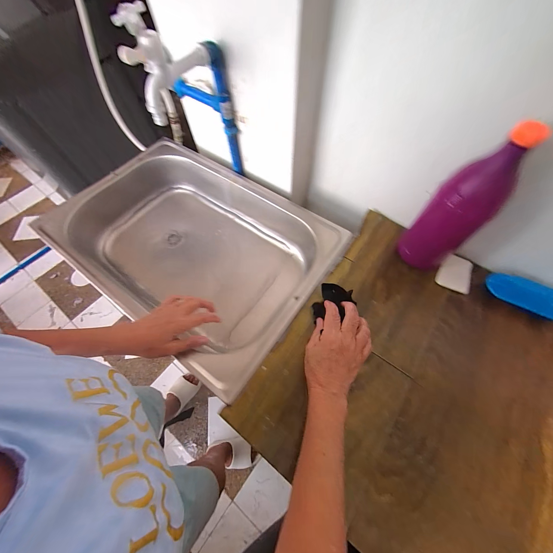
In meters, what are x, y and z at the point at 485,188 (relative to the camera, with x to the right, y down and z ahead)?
(0.282, -0.118, 0.316)

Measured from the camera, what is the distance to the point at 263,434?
34.2 cm

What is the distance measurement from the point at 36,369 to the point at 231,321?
35.4 centimetres

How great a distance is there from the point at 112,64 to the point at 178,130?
35.5 cm

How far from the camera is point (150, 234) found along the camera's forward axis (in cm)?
65.0

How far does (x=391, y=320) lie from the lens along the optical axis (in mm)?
411

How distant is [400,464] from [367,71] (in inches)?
23.88

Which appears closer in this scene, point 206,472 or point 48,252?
point 206,472

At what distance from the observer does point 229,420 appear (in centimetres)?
35.3

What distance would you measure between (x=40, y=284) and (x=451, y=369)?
6.196 ft

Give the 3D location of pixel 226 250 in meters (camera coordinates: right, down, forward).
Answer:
(-0.135, -0.070, 0.631)

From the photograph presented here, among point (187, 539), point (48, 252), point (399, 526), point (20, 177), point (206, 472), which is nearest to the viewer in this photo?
point (399, 526)

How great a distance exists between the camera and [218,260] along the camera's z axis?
62.1 centimetres

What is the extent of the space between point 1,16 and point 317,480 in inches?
74.97

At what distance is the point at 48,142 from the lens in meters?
0.763

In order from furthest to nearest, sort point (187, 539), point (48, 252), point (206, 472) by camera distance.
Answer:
1. point (48, 252)
2. point (206, 472)
3. point (187, 539)

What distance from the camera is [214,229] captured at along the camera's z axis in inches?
25.67

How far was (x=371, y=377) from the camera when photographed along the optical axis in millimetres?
371

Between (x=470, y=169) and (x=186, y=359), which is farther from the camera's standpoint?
(x=186, y=359)

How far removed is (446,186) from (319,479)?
0.433m

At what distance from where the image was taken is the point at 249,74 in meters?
0.401

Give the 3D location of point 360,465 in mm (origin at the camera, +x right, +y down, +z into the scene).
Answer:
(116, 261, 324)
